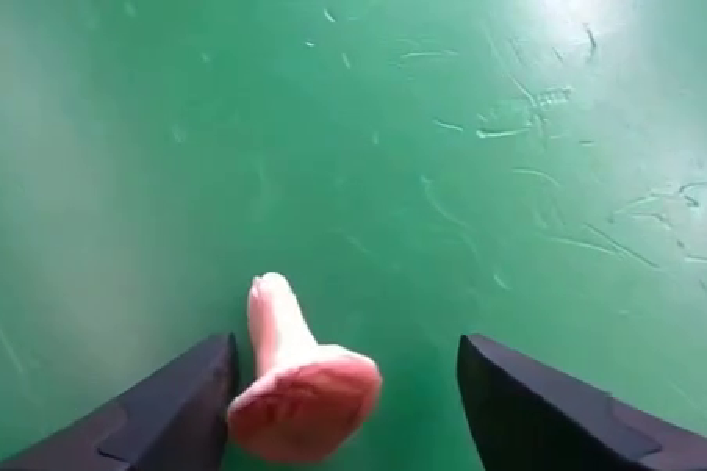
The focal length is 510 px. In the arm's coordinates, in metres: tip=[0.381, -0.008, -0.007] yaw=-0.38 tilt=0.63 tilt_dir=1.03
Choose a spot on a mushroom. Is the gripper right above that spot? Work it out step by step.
Mushroom: at (294, 393)
Spot straight below the gripper: (360, 363)
Gap right in the image ≈ -0.015 m
Gap up in the image ≈ -0.007 m
Image right, in the arm's axes = (cos(yaw), sin(yaw)) = (cos(-0.38), sin(-0.38)) = (0.929, -0.371)
Image up, in the arm's axes = (-sin(yaw), cos(yaw)) = (0.371, 0.929)
Move = gap right × image right + gap up × image up = -0.015 × (0.929, -0.371) + (-0.007) × (0.371, 0.929) = (-0.017, -0.001) m
New position = tip + move = (0.381, -0.008) + (-0.017, -0.001) = (0.364, -0.009) m
Distance to move = √((-0.017)² + (-0.001)²) = 0.017 m
Lined up (within 0.02 m)? 0.017 < 0.02, so yes
